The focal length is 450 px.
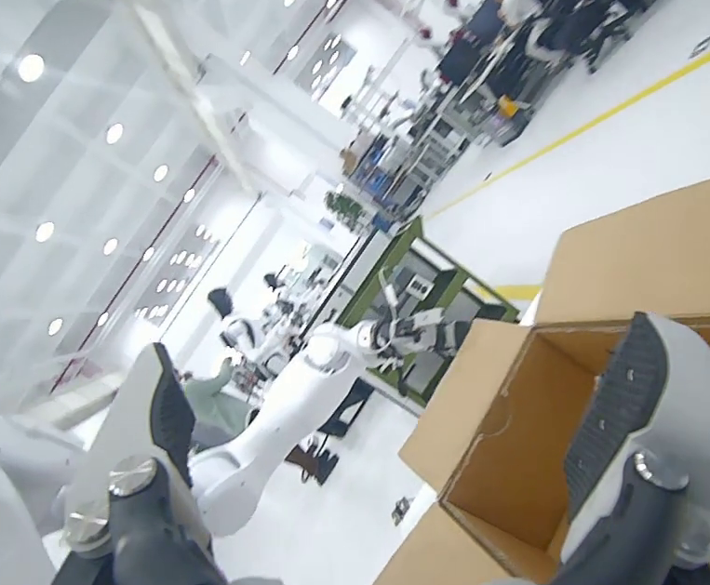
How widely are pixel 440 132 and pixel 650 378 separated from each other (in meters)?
6.19

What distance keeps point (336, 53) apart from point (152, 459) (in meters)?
7.35

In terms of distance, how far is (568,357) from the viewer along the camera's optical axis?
1.686 ft

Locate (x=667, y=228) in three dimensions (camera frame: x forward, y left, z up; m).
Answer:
(0.356, -0.267, 0.057)

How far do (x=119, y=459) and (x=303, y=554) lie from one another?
10.183ft

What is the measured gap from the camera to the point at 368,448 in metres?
2.89

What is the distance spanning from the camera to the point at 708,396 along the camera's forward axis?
0.232 ft

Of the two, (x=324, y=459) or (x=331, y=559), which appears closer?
(x=331, y=559)

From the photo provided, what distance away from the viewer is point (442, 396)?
593mm

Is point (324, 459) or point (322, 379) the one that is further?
point (324, 459)

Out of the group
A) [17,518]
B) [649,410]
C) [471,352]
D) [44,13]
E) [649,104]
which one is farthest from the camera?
[44,13]

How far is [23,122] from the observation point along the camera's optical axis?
15.523ft

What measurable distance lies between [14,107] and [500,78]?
4.85 meters

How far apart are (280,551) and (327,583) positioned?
0.92 meters

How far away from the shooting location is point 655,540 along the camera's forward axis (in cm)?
6.0

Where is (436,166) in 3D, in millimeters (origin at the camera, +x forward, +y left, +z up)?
(6007, -1056, 1693)

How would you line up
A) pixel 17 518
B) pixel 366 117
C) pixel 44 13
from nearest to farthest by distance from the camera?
pixel 17 518 → pixel 44 13 → pixel 366 117

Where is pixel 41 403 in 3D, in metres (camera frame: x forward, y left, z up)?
(6.381, 4.383, -1.548)

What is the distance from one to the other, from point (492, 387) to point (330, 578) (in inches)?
88.89

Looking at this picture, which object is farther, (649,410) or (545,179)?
(545,179)

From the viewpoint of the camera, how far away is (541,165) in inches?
130.77

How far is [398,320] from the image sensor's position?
70.0 cm

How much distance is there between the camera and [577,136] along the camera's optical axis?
9.864ft
